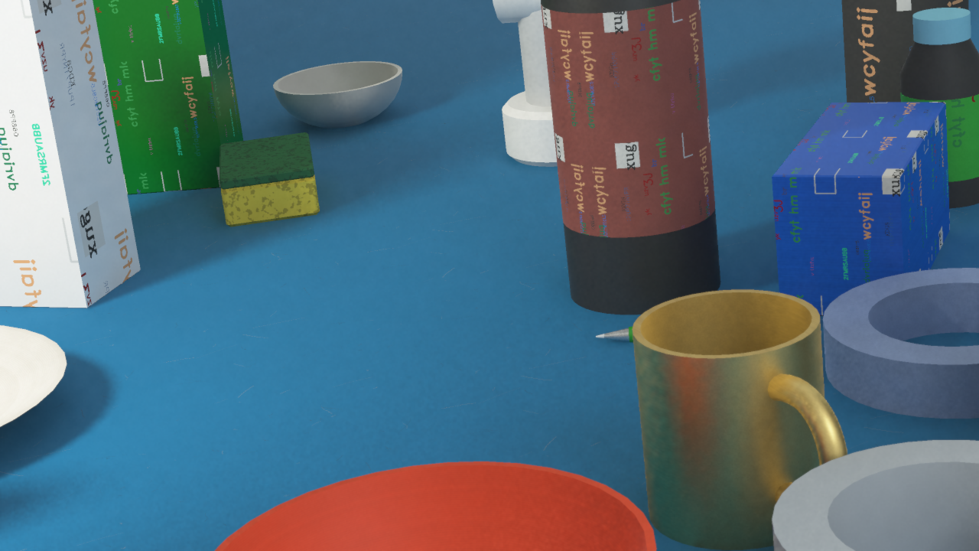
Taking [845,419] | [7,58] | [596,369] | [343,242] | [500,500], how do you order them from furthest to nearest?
1. [343,242]
2. [7,58]
3. [596,369]
4. [845,419]
5. [500,500]

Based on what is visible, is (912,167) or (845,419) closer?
(845,419)

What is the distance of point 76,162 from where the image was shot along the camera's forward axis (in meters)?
1.04

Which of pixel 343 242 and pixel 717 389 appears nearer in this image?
pixel 717 389

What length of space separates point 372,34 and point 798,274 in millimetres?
786

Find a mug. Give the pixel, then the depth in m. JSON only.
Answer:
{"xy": [730, 412], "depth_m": 0.701}

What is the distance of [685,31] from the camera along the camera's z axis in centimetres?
92.4

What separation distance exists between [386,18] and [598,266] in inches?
30.95

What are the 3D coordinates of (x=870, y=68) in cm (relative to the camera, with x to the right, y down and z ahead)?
(22.6, -12.2, 116.2)

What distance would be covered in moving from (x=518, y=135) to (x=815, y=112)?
200 mm

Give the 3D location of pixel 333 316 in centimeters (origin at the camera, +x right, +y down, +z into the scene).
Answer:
(-7.9, 2.1, 100.3)

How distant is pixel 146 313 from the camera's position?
103.9 cm

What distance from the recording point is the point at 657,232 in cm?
94.4

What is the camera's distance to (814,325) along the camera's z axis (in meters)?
0.71

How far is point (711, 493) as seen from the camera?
0.71 meters

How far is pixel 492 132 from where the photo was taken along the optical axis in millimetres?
1306

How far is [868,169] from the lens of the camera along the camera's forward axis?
90.5 cm

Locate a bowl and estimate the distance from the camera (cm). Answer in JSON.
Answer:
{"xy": [341, 102], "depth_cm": 133.3}

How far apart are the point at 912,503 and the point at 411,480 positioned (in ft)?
0.57
